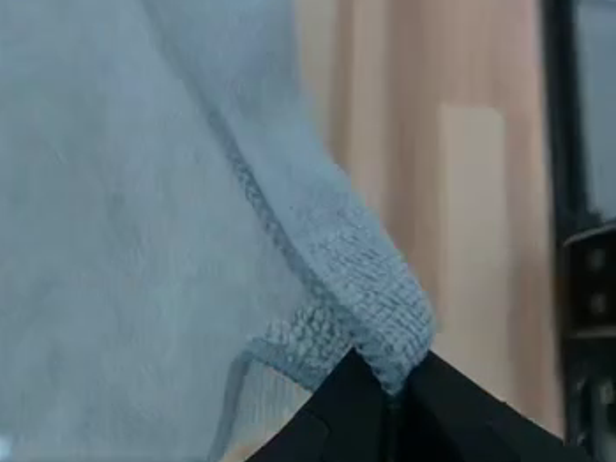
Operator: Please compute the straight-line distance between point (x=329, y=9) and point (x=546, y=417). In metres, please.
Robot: roughly 0.212m
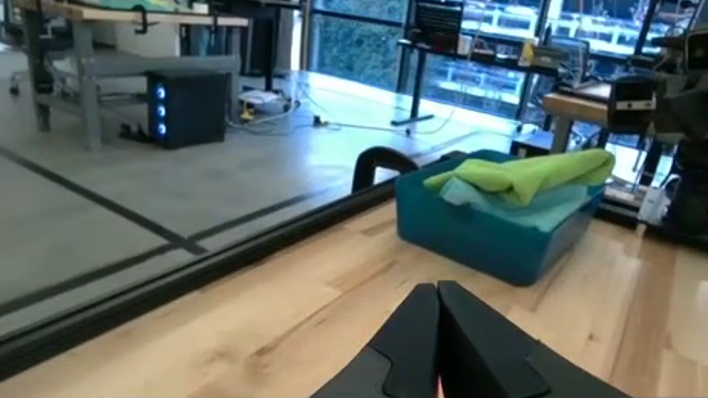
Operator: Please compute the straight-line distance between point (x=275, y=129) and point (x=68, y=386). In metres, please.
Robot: roughly 4.017m
